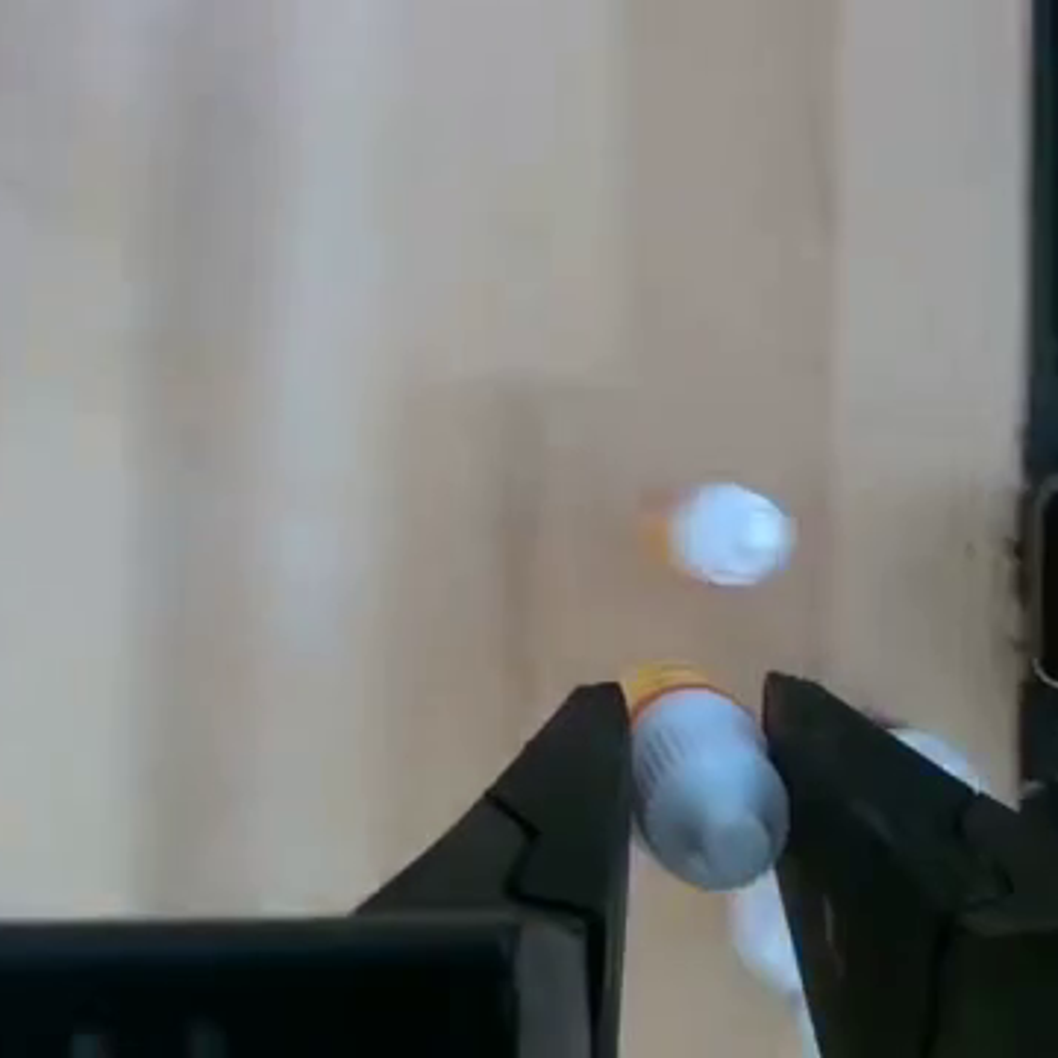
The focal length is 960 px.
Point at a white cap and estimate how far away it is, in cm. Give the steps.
Location: (730, 530)
Endpoints: (709, 580), (753, 493)
Size in the image = √((753 - 709)² + (580 - 493)²) = 97 px
True size ≈ 1.7 cm
Distance = focal length × true size / size in the image = 960 × 1.7 / 97 = 16.8 cm
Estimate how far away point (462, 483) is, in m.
0.193
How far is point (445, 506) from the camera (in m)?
0.192
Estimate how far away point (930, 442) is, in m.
0.208
